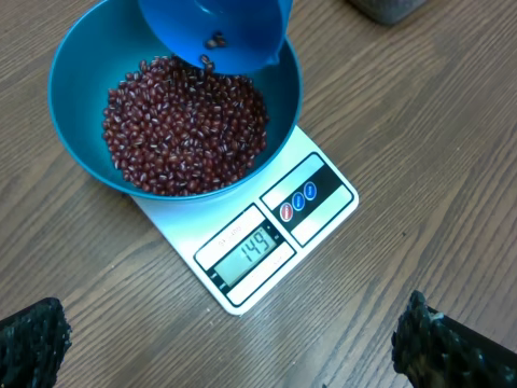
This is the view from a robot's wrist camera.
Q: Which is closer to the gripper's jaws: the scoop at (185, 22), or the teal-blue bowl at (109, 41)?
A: the scoop
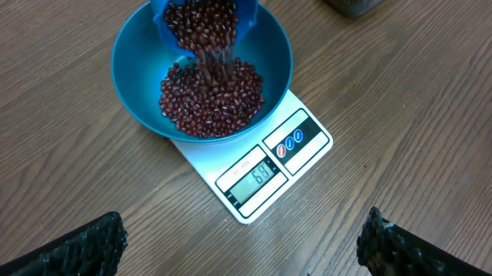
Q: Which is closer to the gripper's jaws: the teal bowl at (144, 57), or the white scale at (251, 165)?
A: the white scale
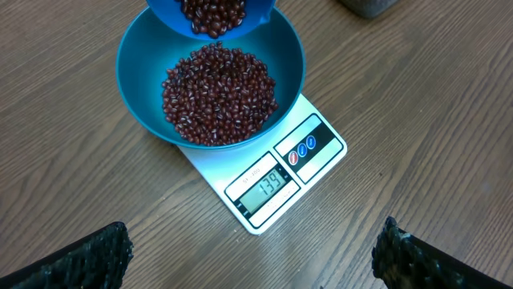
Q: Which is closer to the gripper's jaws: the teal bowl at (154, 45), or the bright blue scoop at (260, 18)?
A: the bright blue scoop
